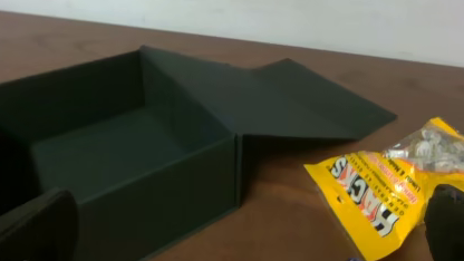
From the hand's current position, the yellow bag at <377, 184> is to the right.
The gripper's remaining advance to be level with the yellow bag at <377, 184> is 6.3 inches.
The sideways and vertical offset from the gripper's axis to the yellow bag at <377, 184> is 4.1 inches right and 4.9 inches down.
